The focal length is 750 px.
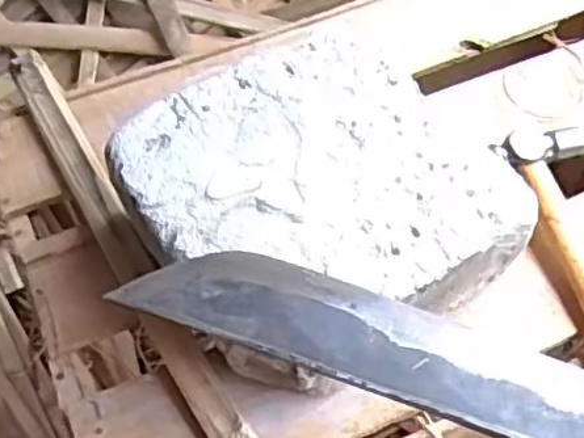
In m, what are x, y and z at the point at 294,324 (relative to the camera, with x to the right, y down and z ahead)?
(0.001, 0.036, 0.251)

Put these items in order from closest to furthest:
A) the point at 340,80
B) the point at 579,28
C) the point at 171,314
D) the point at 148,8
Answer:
the point at 171,314
the point at 340,80
the point at 579,28
the point at 148,8

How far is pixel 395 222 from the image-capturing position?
0.416 metres

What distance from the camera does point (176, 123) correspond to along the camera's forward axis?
17.95 inches

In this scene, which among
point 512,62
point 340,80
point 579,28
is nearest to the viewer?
point 340,80

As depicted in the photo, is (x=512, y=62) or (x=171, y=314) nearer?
(x=171, y=314)

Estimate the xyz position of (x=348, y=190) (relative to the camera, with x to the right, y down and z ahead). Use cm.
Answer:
(3.2, -1.6, 42.6)

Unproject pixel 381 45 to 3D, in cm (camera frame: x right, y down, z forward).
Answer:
(5.8, -11.4, 48.5)

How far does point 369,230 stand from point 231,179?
0.277 ft

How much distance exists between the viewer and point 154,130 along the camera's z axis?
1.487ft

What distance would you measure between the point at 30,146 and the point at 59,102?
4.0 cm

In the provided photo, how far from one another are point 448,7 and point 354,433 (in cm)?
37.6

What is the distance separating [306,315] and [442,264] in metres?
0.169

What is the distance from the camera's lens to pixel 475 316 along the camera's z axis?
480 millimetres

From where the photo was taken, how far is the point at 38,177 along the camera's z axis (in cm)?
56.4

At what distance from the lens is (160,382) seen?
1.524ft

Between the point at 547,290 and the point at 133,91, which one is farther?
the point at 133,91

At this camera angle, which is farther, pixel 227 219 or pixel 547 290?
pixel 547 290

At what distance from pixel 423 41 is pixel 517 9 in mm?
90

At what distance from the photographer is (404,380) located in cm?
23.4

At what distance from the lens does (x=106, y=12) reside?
0.953m

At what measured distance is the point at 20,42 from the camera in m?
0.949

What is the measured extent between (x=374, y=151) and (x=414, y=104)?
1.81 inches
